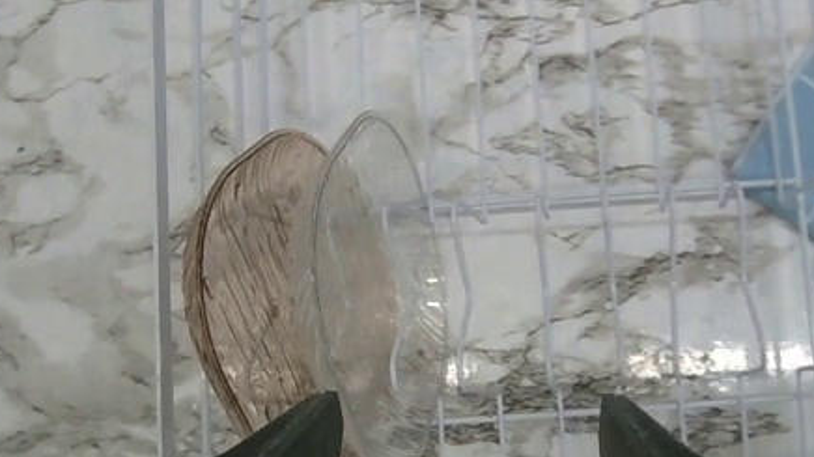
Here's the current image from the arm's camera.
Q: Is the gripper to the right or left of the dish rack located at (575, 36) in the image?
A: Left
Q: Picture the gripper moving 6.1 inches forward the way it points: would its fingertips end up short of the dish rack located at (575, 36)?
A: Yes
